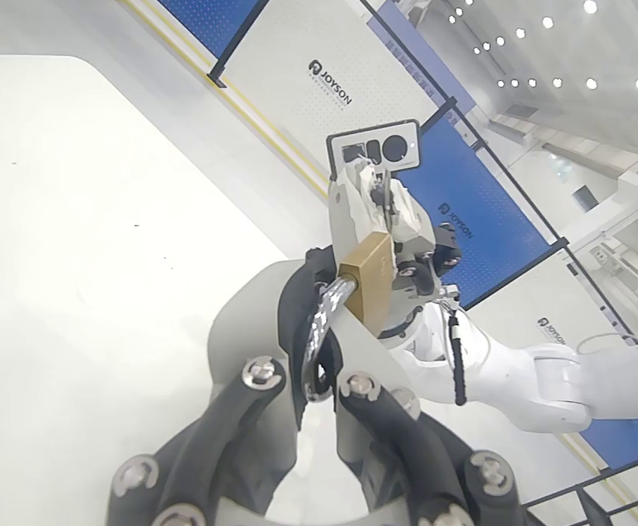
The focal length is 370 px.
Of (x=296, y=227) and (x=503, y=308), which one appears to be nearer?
(x=296, y=227)

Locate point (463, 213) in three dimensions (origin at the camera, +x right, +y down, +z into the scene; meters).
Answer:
(1.214, -0.410, 3.087)

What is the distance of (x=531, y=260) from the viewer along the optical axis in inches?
123.52

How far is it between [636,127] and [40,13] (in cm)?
767.9

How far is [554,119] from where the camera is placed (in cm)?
689.4

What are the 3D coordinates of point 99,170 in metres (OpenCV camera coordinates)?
(-0.271, -0.114, 0.457)

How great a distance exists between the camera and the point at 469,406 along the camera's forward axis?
2609mm

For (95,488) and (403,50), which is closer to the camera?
(95,488)

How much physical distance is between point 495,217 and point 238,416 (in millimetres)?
3334

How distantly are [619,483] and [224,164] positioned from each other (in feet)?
19.969

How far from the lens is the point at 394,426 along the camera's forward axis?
8.3cm

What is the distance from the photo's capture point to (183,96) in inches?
100.51

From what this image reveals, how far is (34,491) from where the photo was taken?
0.218 metres

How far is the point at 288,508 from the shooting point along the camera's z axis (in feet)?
1.156

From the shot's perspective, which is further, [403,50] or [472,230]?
[472,230]

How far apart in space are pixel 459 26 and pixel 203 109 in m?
6.617

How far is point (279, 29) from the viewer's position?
9.064 ft

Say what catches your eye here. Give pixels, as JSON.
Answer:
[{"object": "lock", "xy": [371, 279]}, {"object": "steel shackle", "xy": [315, 338]}]
